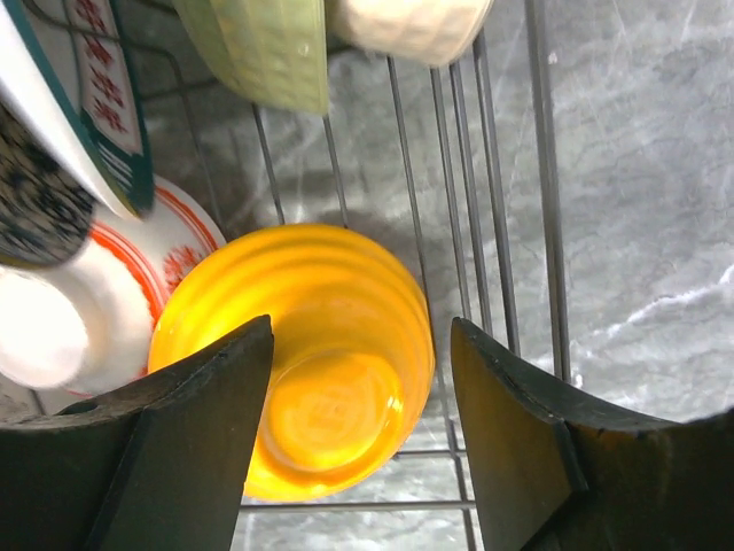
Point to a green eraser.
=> I can't find the green eraser in this picture.
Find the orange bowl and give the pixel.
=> <333, 380>
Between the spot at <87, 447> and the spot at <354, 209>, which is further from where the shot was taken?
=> The spot at <354, 209>, it's more distant.
